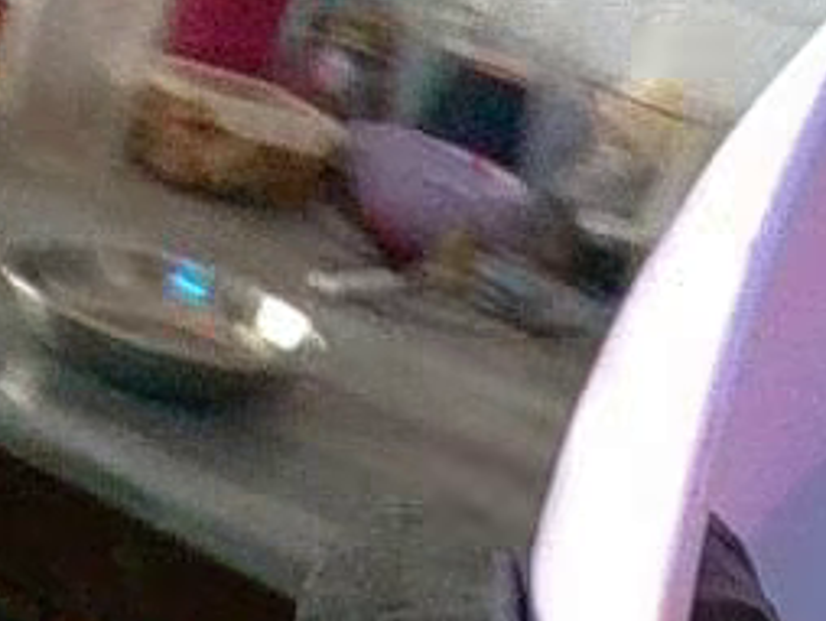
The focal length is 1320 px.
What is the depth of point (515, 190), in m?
0.975
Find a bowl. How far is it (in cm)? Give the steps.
Location: (121, 300)
Opposite edges: (14, 294), (310, 354)
Span in pixels = √((310 - 14)² + (354 - 294)²) = 302 px
Physical span ≈ 12.2 cm
Distance = focal length · physical span / span in pixels = 1320 · 12.2 / 302 = 53.3 cm
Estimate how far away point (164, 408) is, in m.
0.517
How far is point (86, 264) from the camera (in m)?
0.577
